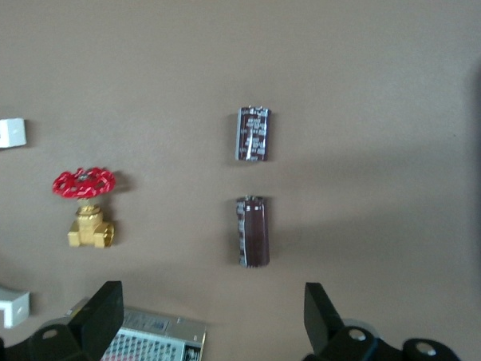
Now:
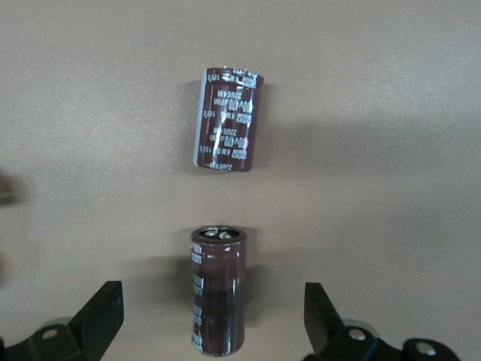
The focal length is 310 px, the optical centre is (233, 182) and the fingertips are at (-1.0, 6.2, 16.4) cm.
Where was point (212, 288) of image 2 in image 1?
[249, 227]
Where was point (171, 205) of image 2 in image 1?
[222, 185]
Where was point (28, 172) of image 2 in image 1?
[138, 171]
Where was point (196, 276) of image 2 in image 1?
[240, 221]
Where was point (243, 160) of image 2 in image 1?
[263, 154]
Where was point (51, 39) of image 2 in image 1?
[151, 96]
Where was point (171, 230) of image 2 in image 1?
[222, 200]
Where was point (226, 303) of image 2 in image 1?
[258, 235]
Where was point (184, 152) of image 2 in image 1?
[228, 154]
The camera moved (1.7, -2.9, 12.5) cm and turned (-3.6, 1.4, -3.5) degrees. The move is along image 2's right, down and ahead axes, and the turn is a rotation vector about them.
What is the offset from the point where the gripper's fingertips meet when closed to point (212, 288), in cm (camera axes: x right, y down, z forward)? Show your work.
Same point in image 1: (249, 227)
Lens distortion: small
With the camera's turn undone = (249, 227) rotated by (3.6, -1.4, 3.5) degrees = (239, 208)
Parallax in y = 208 - 288 = -80 px
Pixels from centre = 208 - 182 = 26 px
Depth = (focal length * move down - pixels from centre * move ahead) / parallax = (310 * (-2.9) - 26 * 12.5) / (-80) = (-899 - 325) / (-80) = -1224 / (-80) = 15.3 cm
Right of the camera = (x - centre x) * depth / focal length = (212 - 233) * 15.3 / 310 = -1.0 cm
Down from the camera = (y - centre y) * depth / focal length = (288 - 182) * 15.3 / 310 = 5.2 cm
Offset = (right, down, depth) - fingertips = (-1.0, 5.2, 15.3) - (-1.0, 6.2, 16.4) = (0.0, -1.0, -1.1) cm
Between the fingers? maybe
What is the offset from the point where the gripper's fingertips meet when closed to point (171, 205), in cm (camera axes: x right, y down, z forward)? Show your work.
Same point in image 1: (222, 185)
Lens distortion: small
With the camera's turn undone = (222, 185) rotated by (3.6, -1.4, 3.5) degrees = (215, 165)
Parallax in x = 215 - 171 = 44 px
Pixels from centre = 215 - 233 = -18 px
Depth = (focal length * move right - pixels from centre * move ahead) / parallax = (310 * 1.7 - (-18) * 12.5) / 44 = (527 - (-225)) / 44 = 752 / 44 = 17.1 cm
Right of the camera = (x - centre x) * depth / focal length = (171 - 233) * 17.1 / 310 = -3.4 cm
Down from the camera = (y - centre y) * depth / focal length = (205 - 182) * 17.1 / 310 = 1.3 cm
Offset = (right, down, depth) - fingertips = (-3.4, 1.3, 17.1) - (-1.0, 6.2, 16.4) = (-2.4, -4.9, 0.7) cm
Between the fingers? no
